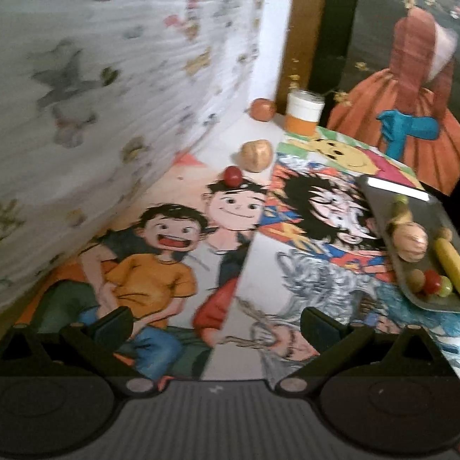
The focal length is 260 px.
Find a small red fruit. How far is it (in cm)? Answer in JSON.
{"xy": [232, 174], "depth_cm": 34.3}
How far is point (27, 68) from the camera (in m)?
0.088
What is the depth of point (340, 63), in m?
0.635
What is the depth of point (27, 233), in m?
0.138
